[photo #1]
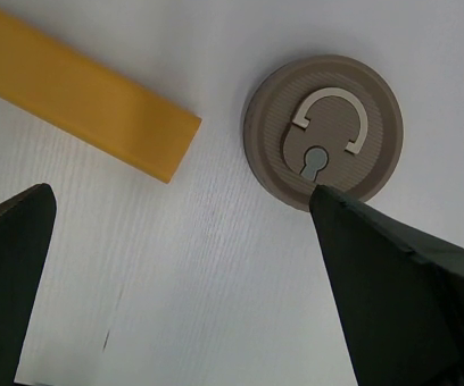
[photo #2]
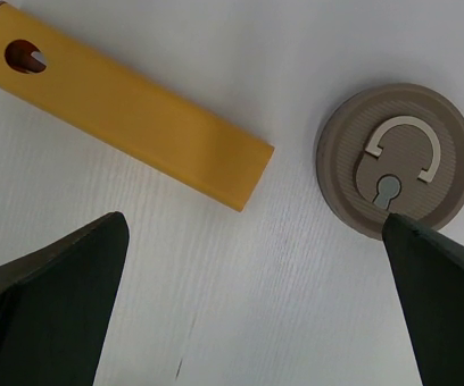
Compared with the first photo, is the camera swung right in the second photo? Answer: no
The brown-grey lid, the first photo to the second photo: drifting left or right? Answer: right
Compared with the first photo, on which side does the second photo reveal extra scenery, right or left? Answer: left
